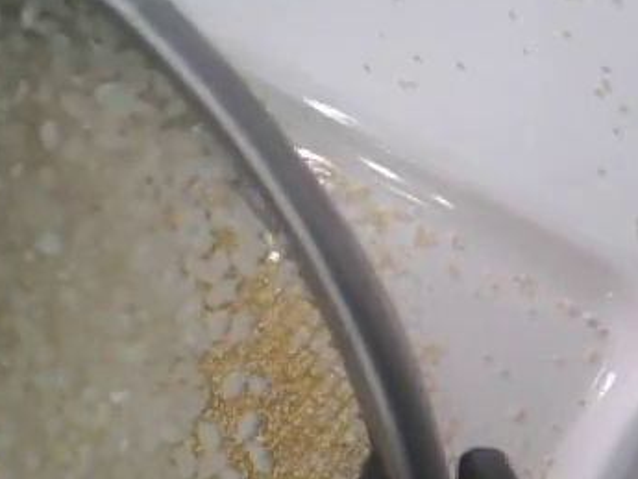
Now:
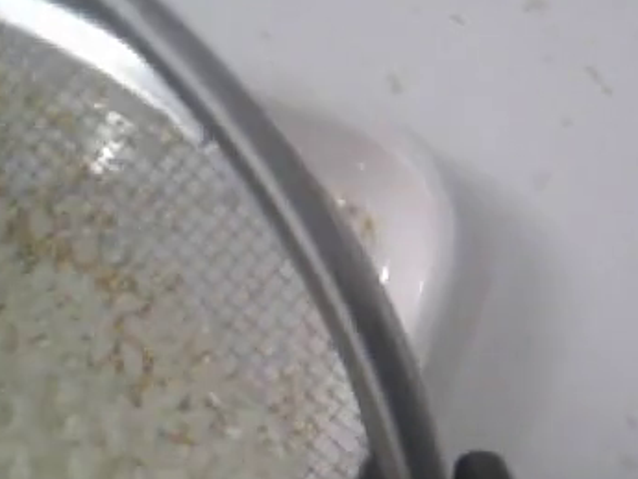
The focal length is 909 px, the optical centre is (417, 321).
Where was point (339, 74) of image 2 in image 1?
[595, 212]
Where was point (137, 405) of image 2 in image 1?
hidden
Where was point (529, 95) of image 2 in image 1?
out of view
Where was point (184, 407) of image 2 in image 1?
out of view
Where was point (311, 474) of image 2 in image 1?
out of view
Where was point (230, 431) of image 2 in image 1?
out of view
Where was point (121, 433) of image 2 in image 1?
out of view
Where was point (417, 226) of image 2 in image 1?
out of view
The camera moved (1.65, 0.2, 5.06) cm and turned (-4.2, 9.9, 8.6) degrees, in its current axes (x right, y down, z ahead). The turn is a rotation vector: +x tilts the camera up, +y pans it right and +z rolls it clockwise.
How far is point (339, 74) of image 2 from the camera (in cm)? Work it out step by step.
Match in image 1: (595, 212)
Lens distortion: small
With the camera's turn undone = (595, 212) rotated by (4.2, -9.9, -8.6) degrees = (414, 133)
Disparity in x = 414 − 339 = 75 px
Pixels from centre = 414 − 417 = -3 px
Depth = (focal length × move right − pixels from centre × move ahead) ÷ disparity = (909 × 1.65 − (-3) × 5.06) ÷ 75 = (1499.85 − (-15.18)) ÷ 75 = 1515.03 ÷ 75 = 20.2 cm
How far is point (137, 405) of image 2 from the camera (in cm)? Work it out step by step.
Match in image 1: hidden, so can't triangulate
Depth ≈ 12.9 cm
